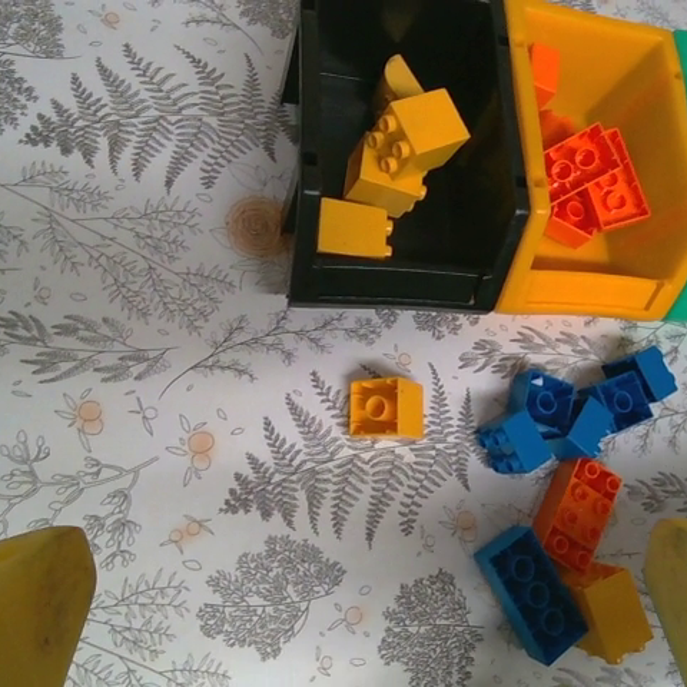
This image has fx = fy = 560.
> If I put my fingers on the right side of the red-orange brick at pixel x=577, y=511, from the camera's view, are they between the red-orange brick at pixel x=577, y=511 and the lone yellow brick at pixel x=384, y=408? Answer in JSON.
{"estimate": "no"}
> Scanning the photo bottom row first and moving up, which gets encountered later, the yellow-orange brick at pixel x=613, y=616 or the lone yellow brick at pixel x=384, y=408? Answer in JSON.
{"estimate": "the lone yellow brick"}
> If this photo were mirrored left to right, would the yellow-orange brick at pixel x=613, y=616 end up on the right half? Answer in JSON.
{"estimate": "no"}
